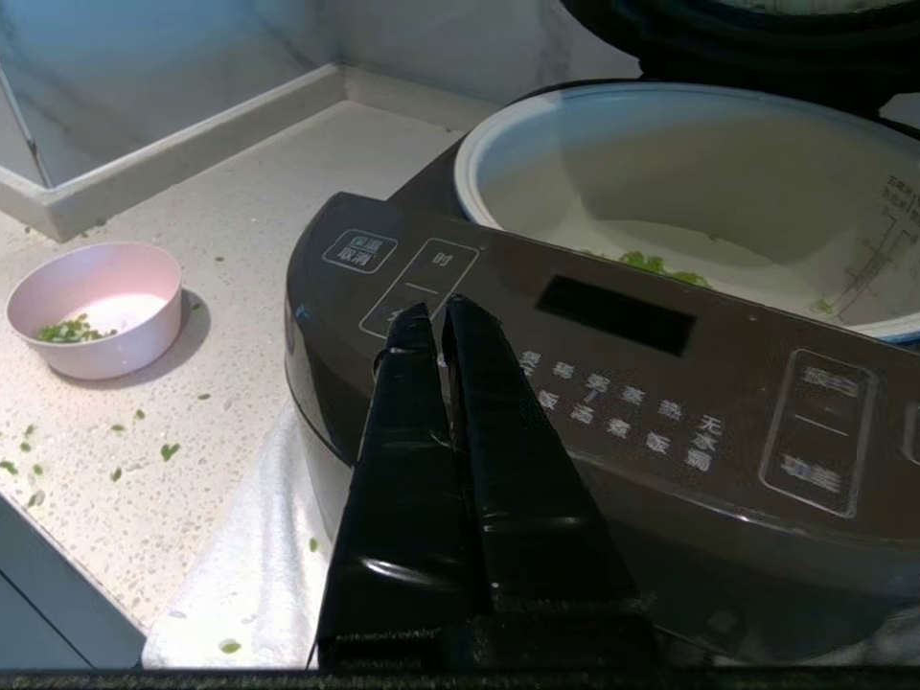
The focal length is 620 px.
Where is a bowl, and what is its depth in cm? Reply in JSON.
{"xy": [113, 281], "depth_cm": 48.9}
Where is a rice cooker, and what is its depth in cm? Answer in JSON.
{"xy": [726, 245], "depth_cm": 40.4}
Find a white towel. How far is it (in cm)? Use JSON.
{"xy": [245, 605], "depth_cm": 31.2}
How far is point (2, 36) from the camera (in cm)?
46.9
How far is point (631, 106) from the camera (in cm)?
37.1
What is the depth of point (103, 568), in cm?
33.5
